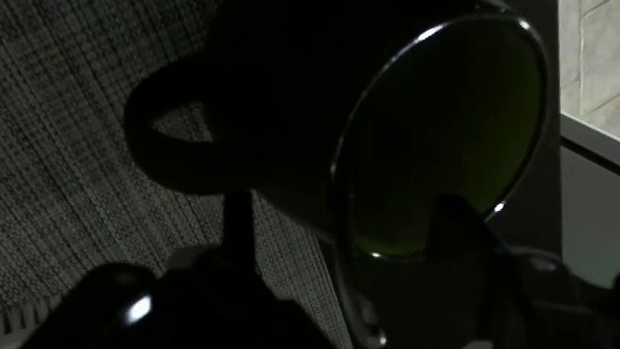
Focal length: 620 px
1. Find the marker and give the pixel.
Not found.
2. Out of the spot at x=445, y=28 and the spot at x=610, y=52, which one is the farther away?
The spot at x=610, y=52.
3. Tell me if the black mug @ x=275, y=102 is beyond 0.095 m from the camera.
Yes.
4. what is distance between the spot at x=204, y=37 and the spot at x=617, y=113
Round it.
Approx. 1.79 m.
